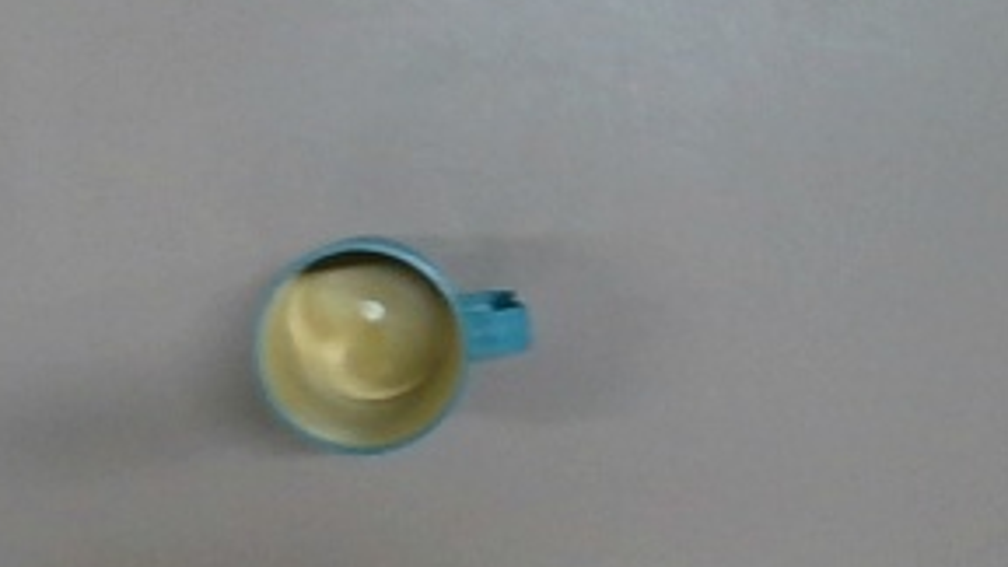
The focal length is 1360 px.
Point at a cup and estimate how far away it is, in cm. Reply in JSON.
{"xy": [369, 341], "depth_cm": 59.8}
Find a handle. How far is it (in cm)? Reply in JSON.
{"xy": [495, 316], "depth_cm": 55.6}
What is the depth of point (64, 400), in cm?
61.6
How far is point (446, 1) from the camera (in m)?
0.573
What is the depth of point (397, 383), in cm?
59.9
